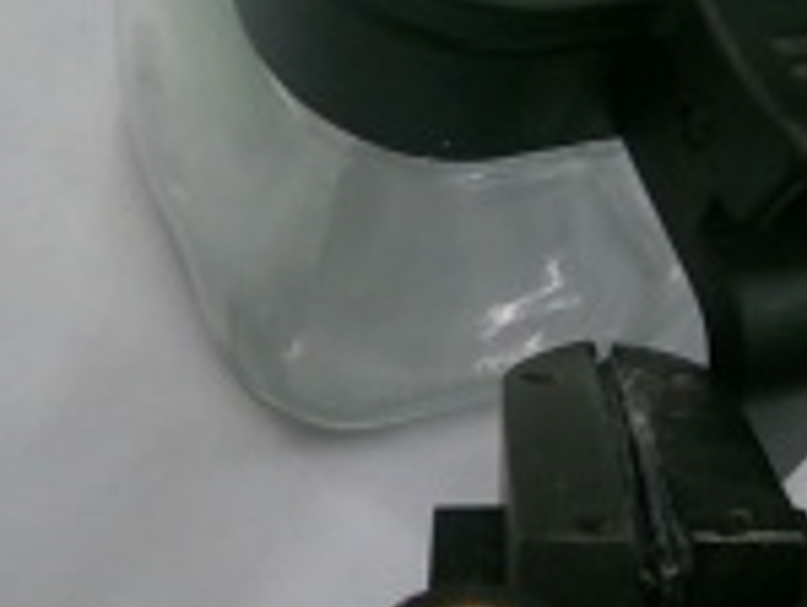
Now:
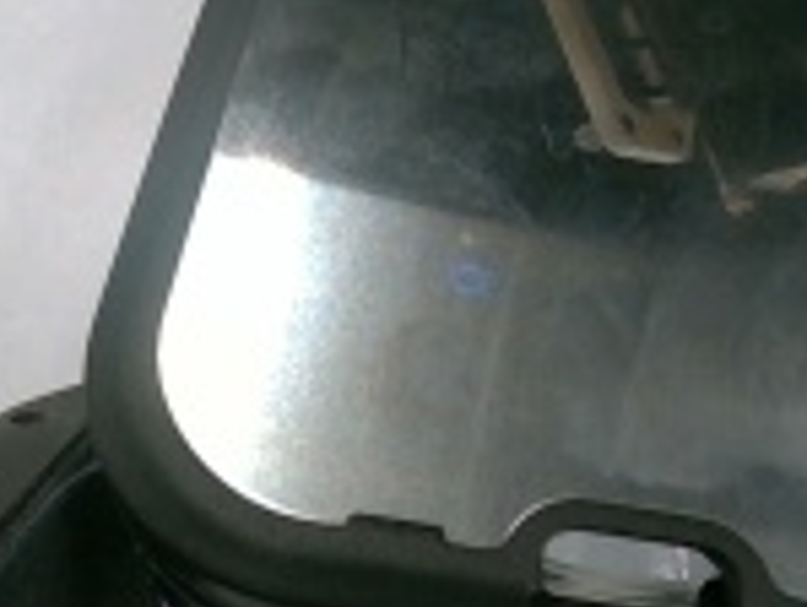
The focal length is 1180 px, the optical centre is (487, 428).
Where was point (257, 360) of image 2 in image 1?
out of view
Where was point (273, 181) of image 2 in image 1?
out of view
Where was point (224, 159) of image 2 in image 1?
out of view
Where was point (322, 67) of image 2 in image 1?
out of view
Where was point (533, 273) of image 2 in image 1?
out of view
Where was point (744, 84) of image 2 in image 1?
out of view
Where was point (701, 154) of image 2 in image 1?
out of view
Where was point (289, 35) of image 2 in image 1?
out of view
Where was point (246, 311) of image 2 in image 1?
out of view
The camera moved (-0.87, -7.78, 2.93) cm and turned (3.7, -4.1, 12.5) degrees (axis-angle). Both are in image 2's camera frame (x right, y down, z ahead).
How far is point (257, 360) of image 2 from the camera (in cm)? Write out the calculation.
Same point in image 1: out of view, so can't triangulate
Depth by eye ≈ 7.2 cm
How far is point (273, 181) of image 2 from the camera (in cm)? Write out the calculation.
Same point in image 1: out of view, so can't triangulate
Depth by eye ≈ 7.7 cm
